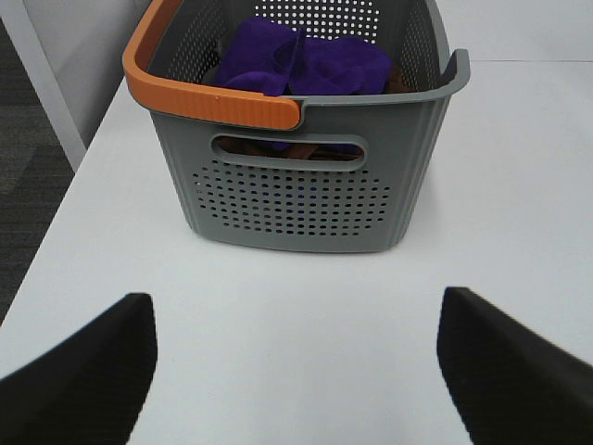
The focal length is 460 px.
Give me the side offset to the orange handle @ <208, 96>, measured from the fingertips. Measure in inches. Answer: 2.3 in to the left
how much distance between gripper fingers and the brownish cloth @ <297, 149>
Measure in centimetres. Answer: about 27.1 cm
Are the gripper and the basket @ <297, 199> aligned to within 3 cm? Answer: nope
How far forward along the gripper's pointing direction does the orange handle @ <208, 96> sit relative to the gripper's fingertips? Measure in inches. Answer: about 8.9 in
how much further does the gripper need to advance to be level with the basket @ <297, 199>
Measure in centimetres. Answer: about 27.4 cm
